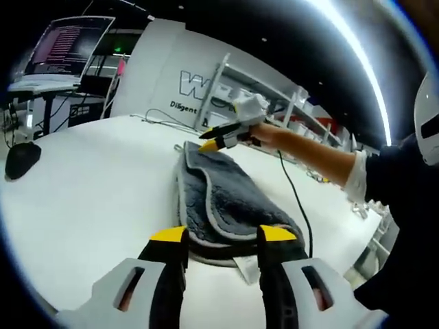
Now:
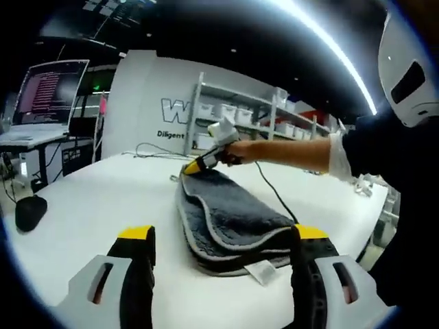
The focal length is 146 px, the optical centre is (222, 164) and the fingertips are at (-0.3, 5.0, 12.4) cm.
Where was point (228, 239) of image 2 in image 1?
[225, 224]
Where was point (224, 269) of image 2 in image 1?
[212, 257]
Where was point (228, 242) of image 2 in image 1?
[223, 227]
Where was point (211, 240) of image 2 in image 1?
[206, 222]
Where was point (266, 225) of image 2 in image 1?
[267, 218]
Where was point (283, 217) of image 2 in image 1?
[284, 214]
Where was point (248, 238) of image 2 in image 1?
[245, 227]
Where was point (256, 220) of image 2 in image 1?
[258, 210]
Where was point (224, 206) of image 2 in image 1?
[227, 186]
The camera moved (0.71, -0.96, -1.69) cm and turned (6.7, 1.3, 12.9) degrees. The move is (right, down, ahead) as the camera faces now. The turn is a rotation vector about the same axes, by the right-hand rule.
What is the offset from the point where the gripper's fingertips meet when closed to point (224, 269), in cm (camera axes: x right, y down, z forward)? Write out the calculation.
Match in image 1: (212, 257)
Lens distortion: too large to triangulate
Estimated depth ≈ 13.0 cm
Right of the camera ≈ 0.2 cm
Down from the camera ≈ 11.7 cm
Offset = (right, down, depth) - fingertips = (0.2, 11.7, 13.0) - (-0.3, 5.0, 12.4) = (0.5, 6.7, 0.6) cm
Is that point where the fingertips would close? no
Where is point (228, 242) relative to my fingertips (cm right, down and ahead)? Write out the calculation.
Match in image 1: (223, 227)
Lens distortion: small
Corrected for the turn = (223, 227) rotated by (-6.7, -1.3, -12.9) degrees = (237, 247)
Shift in x = 237 - 228 = 9 px, too small to triangulate
Estimated depth ≈ 15.0 cm
Right of the camera ≈ 0.6 cm
Down from the camera ≈ 9.0 cm
Offset = (right, down, depth) - fingertips = (0.6, 9.0, 15.0) - (-0.3, 5.0, 12.4) = (0.9, 4.0, 2.6) cm
Is that point where the fingertips would close? no
